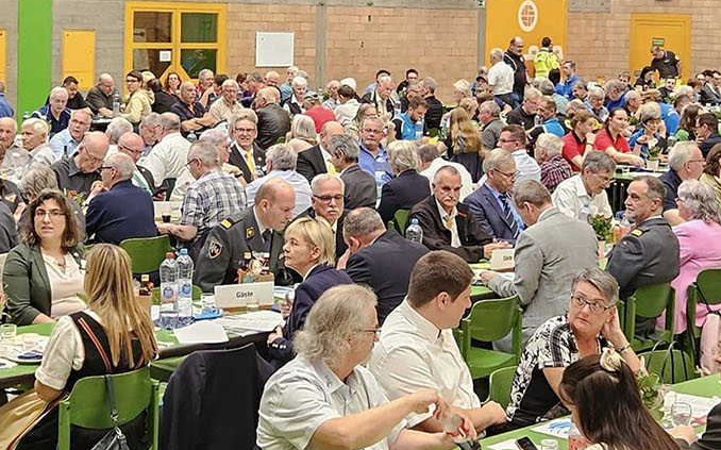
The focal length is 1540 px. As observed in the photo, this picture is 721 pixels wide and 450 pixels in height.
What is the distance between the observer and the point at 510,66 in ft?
76.3

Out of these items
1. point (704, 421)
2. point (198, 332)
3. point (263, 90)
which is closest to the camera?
point (704, 421)

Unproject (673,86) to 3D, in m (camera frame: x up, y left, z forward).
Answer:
(2.04, -4.63, 23.11)

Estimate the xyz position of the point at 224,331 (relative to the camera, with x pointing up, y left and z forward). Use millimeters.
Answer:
(-500, 638, 7187)

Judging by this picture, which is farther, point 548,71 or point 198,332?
point 548,71

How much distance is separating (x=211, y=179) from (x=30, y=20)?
10966 millimetres

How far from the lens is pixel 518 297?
8.28 m

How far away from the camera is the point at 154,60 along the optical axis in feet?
72.8

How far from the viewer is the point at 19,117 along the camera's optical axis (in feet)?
65.9

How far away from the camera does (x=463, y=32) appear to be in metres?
26.3

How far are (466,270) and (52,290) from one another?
2.65 meters

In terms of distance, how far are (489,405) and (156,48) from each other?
17.1 metres

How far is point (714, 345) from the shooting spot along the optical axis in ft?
26.5

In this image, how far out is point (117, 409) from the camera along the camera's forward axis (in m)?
6.02

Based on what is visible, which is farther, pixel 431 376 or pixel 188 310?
pixel 188 310

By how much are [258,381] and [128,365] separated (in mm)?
628

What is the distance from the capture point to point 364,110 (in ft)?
44.6

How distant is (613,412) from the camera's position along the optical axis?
4.18 meters

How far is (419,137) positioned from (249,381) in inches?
403

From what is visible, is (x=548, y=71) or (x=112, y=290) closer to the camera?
(x=112, y=290)

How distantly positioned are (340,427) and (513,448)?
0.78m

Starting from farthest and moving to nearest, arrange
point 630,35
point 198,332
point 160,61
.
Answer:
point 630,35, point 160,61, point 198,332

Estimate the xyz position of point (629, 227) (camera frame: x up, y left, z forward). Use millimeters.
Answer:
(-16, -1725, 9988)
